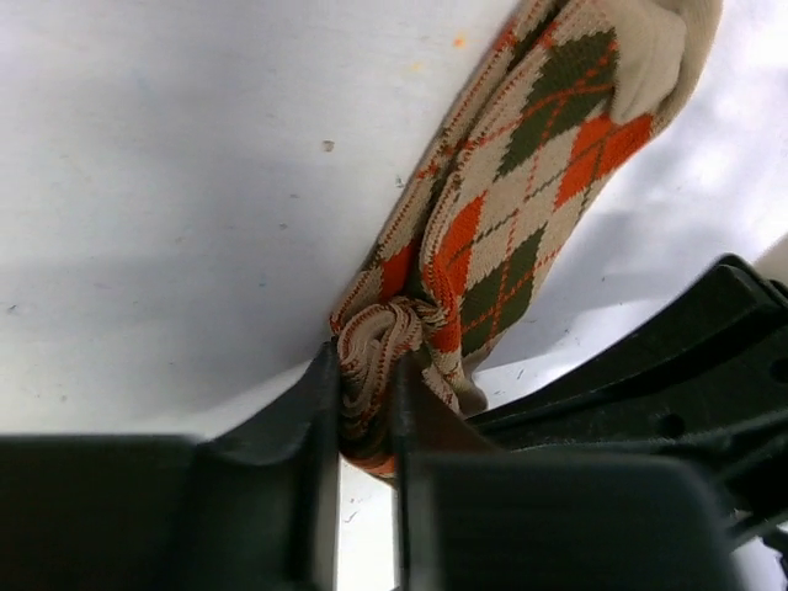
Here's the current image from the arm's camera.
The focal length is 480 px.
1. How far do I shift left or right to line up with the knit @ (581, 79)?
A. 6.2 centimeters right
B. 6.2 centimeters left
A
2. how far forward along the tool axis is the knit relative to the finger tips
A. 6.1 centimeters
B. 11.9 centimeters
A
